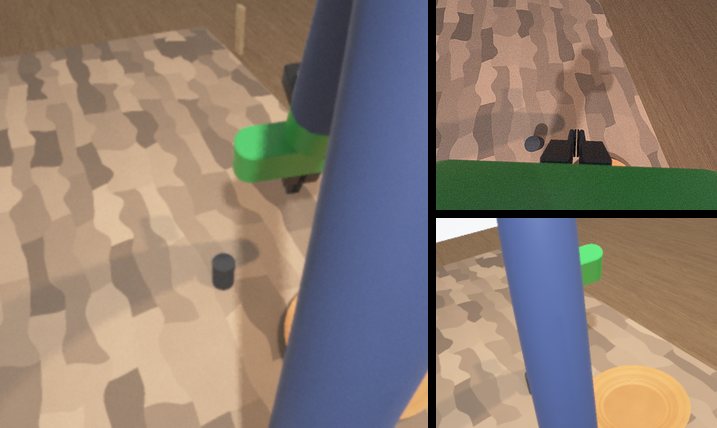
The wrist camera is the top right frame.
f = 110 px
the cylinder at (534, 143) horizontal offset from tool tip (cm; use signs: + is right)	-9
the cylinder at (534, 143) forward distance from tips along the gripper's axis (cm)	10
